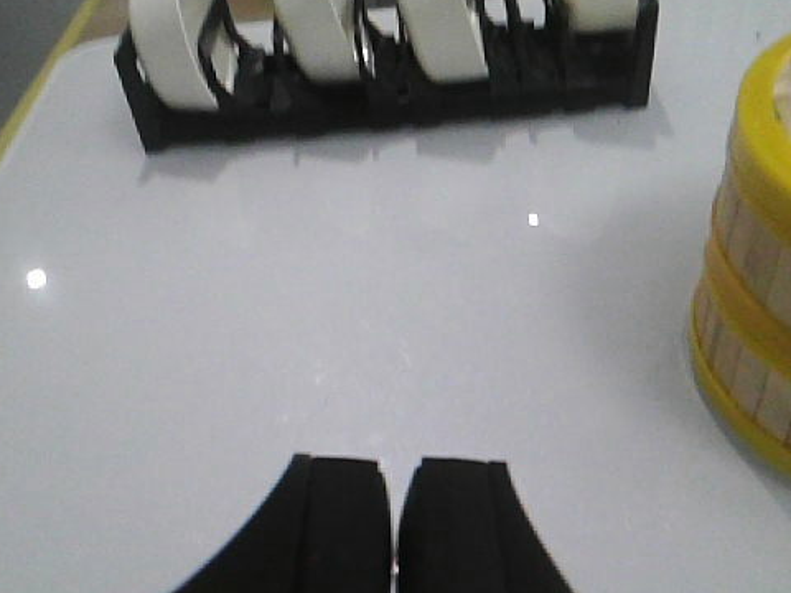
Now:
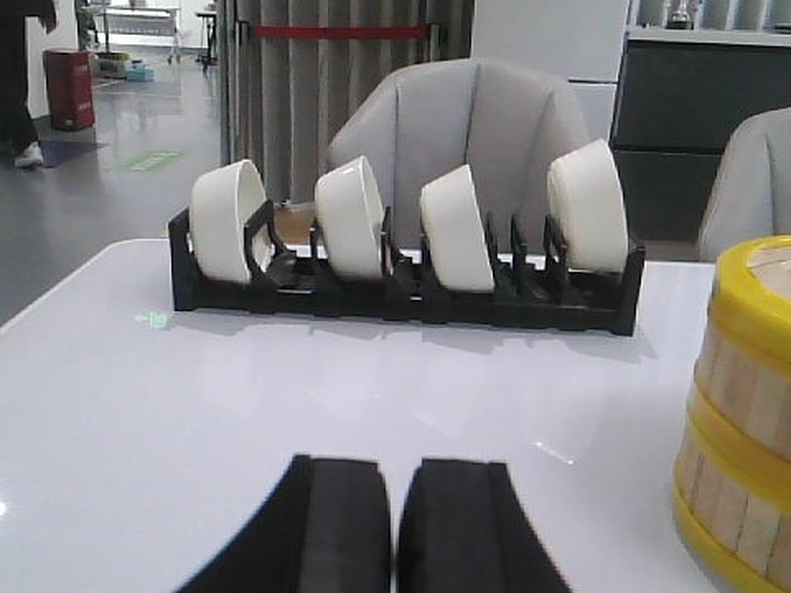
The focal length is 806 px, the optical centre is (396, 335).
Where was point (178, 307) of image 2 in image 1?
[149, 148]
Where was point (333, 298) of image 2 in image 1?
[313, 115]
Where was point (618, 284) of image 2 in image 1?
[629, 46]
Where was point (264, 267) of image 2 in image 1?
[230, 84]
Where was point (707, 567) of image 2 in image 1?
[725, 424]
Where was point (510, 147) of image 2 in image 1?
out of view
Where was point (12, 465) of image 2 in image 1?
[19, 395]
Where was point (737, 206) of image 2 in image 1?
out of view
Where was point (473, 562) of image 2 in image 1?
on the gripper
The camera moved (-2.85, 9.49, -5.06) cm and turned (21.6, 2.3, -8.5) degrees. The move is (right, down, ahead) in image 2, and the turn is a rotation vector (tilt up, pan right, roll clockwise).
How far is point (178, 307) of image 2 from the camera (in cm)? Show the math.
Same point in image 1: (149, 148)
Lens distortion: small
With the camera's turn undone = (149, 148) rotated by (-21.6, -2.3, 8.5) degrees = (127, 418)
Shift in y = 418 - 307 = 111 px
Pixels from centre = 418 - 335 = 83 px
Depth = (focal length × move down - pixels from centre × move ahead) / shift = (806 × 9.49 - 83 × (-5.06)) / 111 = (7648.94 - (-419.98)) / 111 = 8068.92 / 111 = 72.7 cm
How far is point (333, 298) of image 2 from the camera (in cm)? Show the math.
Same point in image 1: (313, 115)
Lens distortion: small
With the camera's turn undone = (313, 115) rotated by (-21.6, -2.3, 8.5) degrees = (293, 411)
Shift in y = 411 - 298 = 113 px
Pixels from centre = 411 - 335 = 76 px
Depth = (focal length × move down - pixels from centre × move ahead) / shift = (806 × 9.49 - 76 × (-5.06)) / 113 = (7648.94 - (-384.56)) / 113 = 8033.5 / 113 = 71.1 cm
